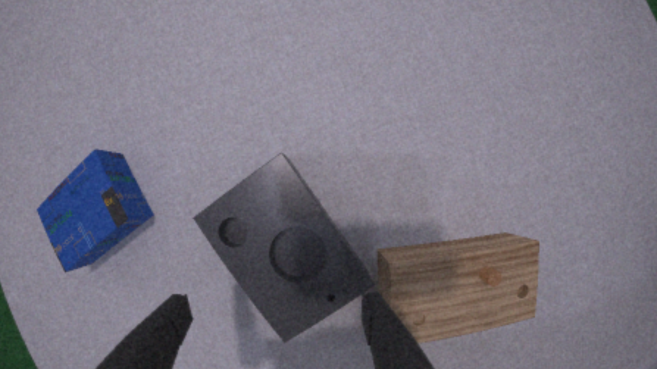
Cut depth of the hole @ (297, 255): 1.3 centimeters
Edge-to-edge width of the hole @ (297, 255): 3.0 centimeters
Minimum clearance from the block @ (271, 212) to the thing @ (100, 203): 4.5 centimeters
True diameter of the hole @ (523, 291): 0.9 centimeters
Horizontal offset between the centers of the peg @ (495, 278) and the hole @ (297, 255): 10.3 centimeters
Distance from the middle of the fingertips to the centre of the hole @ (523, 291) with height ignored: 13.8 centimeters
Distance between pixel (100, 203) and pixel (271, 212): 10.9 centimeters
